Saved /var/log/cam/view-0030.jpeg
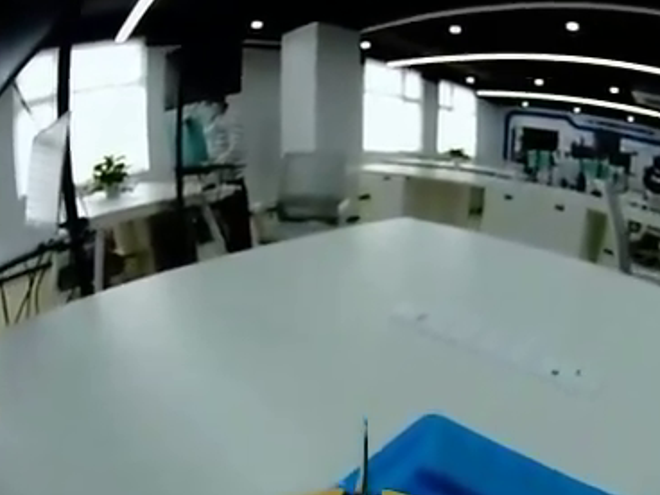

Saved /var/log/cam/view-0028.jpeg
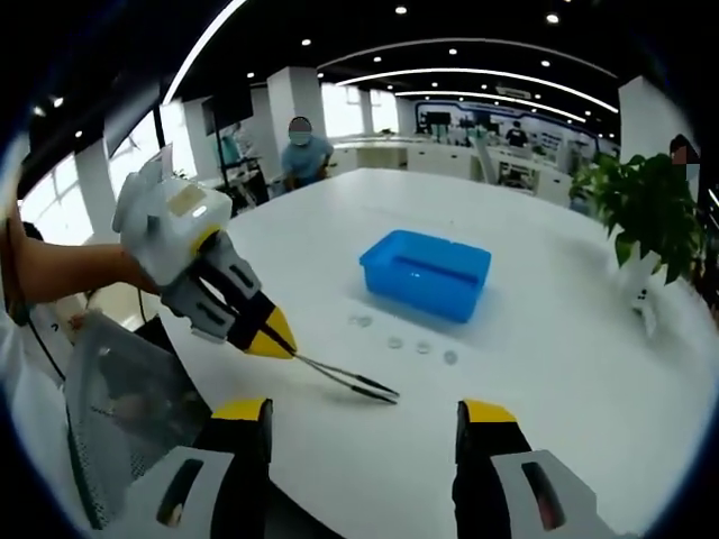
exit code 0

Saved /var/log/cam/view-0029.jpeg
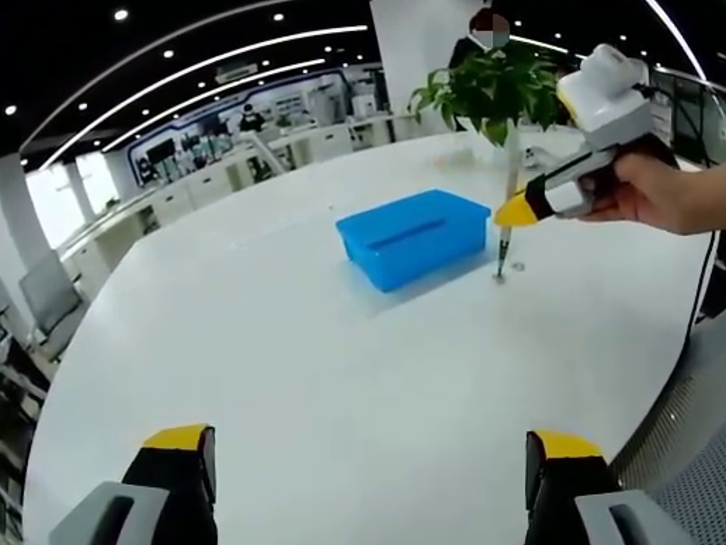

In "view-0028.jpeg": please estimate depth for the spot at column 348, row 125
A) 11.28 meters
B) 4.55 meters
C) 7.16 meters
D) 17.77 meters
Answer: B) 4.55 meters
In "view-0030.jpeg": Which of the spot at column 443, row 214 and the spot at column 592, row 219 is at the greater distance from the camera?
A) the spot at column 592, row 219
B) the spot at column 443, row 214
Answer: B) the spot at column 443, row 214
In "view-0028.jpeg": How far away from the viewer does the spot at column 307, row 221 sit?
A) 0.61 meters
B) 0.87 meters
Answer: A) 0.61 meters
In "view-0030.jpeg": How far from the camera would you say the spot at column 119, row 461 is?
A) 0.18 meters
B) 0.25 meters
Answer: B) 0.25 meters
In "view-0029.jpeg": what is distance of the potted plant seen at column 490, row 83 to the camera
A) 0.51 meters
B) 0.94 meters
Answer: A) 0.51 meters
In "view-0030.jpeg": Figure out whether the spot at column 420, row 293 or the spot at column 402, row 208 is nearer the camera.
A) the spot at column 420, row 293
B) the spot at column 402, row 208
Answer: A) the spot at column 420, row 293
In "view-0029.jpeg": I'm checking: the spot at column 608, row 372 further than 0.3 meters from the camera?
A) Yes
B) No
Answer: B) No
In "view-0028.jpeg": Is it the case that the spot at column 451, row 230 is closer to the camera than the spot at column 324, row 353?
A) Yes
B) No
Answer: B) No
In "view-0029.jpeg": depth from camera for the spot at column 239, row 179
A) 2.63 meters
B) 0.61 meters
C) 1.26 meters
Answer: A) 2.63 meters
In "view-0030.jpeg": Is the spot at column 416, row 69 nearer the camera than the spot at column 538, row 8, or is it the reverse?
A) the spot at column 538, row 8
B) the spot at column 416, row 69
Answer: A) the spot at column 538, row 8
